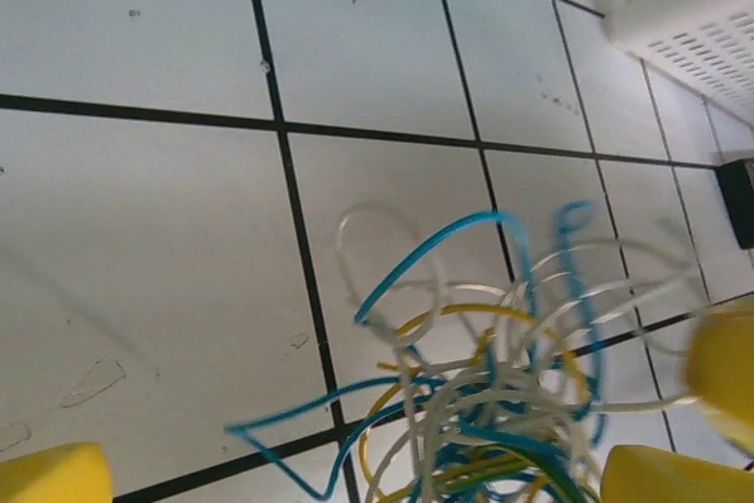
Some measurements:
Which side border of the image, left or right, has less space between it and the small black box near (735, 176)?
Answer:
right
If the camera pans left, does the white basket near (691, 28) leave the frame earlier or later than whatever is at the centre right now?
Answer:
earlier
